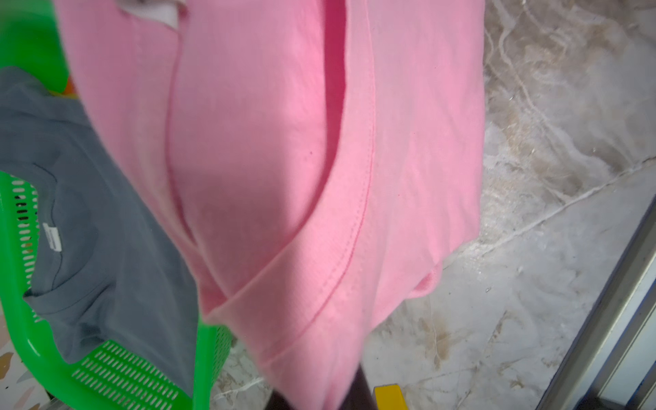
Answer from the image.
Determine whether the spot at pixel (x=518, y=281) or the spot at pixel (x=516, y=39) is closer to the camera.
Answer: the spot at pixel (x=516, y=39)
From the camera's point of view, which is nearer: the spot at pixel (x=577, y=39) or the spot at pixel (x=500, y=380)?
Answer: the spot at pixel (x=577, y=39)
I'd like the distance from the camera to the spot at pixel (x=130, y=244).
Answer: roughly 22.3 centimeters
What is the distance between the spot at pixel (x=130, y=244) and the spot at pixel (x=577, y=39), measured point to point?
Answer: roughly 40.5 centimeters
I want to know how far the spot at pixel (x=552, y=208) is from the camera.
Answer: roughly 19.0 centimeters
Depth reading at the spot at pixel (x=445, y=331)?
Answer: roughly 23.2 centimeters
